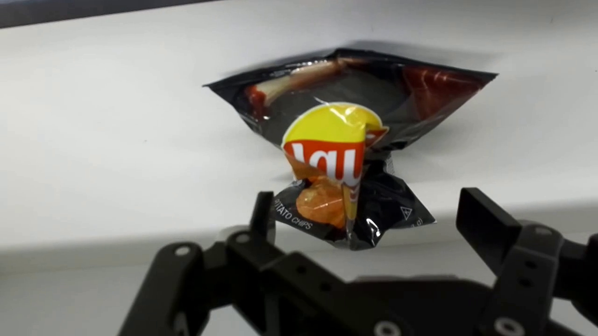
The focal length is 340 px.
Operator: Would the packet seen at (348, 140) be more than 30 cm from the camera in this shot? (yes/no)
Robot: No
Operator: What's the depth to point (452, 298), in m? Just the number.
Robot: 0.085
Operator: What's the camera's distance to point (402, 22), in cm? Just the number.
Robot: 16.8
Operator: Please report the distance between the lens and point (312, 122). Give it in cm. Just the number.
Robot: 16.5
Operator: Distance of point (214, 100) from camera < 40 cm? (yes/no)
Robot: Yes
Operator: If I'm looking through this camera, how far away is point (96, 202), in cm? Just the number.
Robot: 29.8
